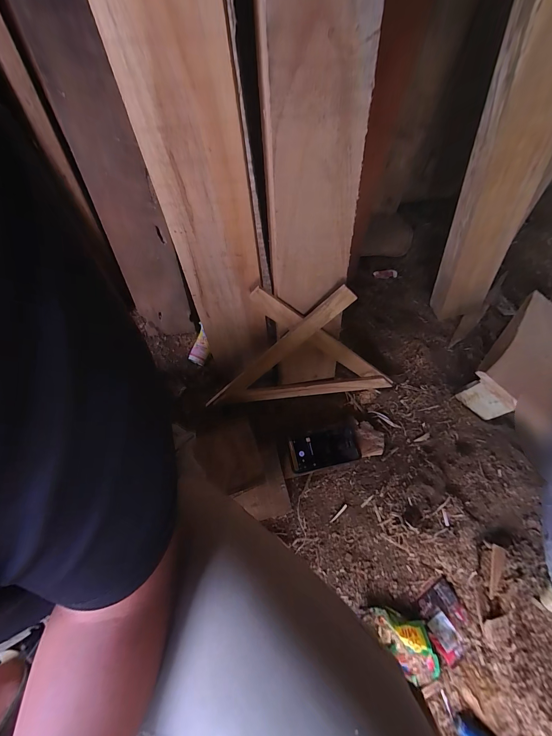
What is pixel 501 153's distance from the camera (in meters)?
0.48

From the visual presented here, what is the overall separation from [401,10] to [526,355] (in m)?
0.60

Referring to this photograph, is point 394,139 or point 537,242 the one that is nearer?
point 394,139

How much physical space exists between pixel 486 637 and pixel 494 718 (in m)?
0.10

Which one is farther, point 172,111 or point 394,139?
point 394,139

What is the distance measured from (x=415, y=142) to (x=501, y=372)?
60.8 centimetres

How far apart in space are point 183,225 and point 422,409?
622 mm

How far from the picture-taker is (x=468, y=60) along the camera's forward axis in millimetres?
610

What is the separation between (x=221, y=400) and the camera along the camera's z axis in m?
0.64

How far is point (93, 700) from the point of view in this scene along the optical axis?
0.18 meters

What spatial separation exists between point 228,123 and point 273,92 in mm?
57

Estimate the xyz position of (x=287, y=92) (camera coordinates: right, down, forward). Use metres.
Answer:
(0.012, -0.291, 0.308)

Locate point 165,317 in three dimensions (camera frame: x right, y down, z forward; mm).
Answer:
(-267, -122, 707)

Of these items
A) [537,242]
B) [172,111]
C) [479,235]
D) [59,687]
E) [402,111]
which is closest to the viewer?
[59,687]

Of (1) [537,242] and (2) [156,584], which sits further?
(1) [537,242]

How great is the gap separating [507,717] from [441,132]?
1176 mm

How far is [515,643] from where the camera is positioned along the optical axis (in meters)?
0.50

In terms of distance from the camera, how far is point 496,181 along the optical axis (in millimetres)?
515

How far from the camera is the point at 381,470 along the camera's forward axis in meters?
0.62

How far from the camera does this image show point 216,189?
0.38m

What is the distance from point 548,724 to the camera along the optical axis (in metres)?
0.46

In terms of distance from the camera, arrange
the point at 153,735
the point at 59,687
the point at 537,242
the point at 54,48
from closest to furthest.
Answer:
the point at 59,687, the point at 153,735, the point at 54,48, the point at 537,242

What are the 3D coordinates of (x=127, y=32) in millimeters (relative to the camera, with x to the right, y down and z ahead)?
(-145, -327, 284)
